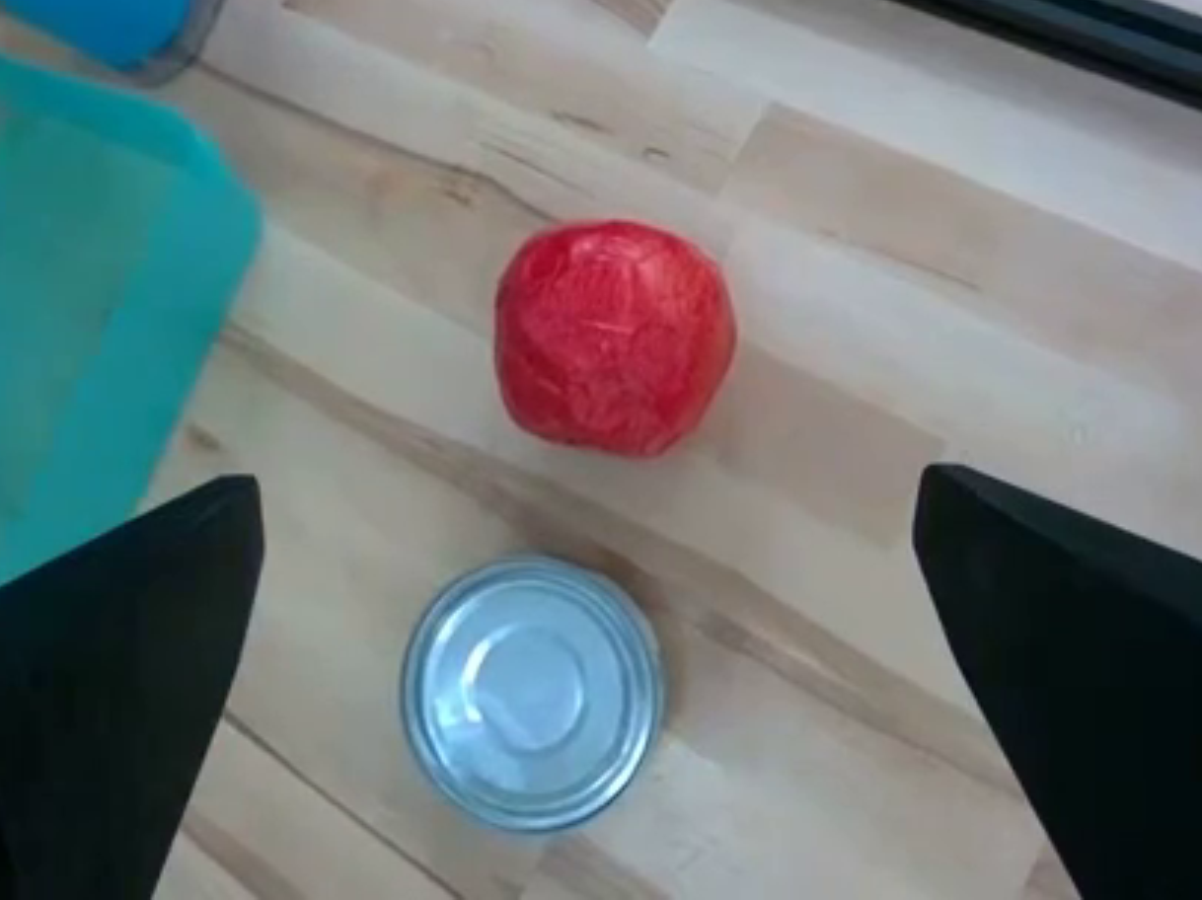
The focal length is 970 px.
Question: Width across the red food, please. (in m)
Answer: 0.074

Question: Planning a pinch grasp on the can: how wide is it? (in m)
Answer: 0.084

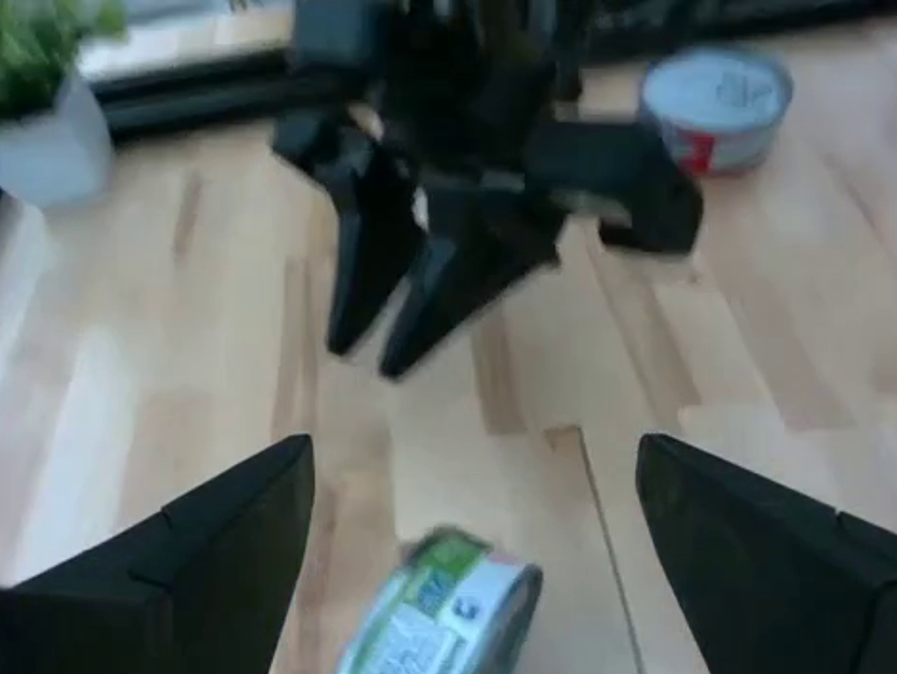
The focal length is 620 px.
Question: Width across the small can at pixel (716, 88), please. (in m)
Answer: 0.078

